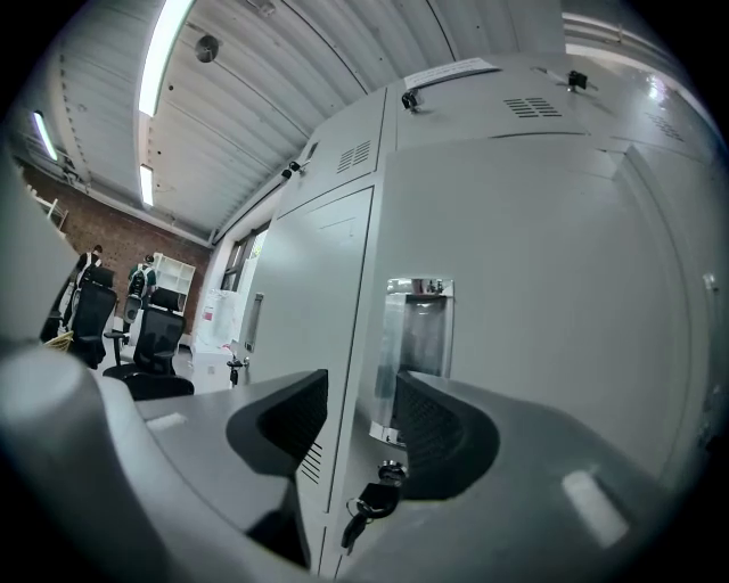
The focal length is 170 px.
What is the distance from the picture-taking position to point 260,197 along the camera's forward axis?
78.53 inches

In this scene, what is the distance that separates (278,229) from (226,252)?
380.0 cm

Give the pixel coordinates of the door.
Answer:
(547, 286)

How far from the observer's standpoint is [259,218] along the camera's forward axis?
230.1 centimetres

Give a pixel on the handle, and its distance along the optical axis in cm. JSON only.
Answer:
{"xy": [416, 336], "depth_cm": 12.9}

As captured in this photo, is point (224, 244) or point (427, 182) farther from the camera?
point (224, 244)

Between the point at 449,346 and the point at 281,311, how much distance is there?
22.1cm

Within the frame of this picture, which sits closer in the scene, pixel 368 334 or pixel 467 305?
pixel 467 305

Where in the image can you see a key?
(375, 505)

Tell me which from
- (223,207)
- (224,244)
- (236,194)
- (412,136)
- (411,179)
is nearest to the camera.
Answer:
(411,179)

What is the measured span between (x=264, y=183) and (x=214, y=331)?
1.863 meters

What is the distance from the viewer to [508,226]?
0.355 ft

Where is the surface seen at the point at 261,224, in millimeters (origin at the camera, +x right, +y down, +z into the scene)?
(-1642, -1039, 2488)

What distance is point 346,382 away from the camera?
15.2 centimetres

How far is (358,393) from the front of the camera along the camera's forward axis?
14.1cm

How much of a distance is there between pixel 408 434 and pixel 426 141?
0.302m

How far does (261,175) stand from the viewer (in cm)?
182.4

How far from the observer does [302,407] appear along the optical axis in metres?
0.068

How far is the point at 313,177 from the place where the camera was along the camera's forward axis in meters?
0.320

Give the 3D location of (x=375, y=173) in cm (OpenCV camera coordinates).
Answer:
(1.8, -16.0, 21.3)
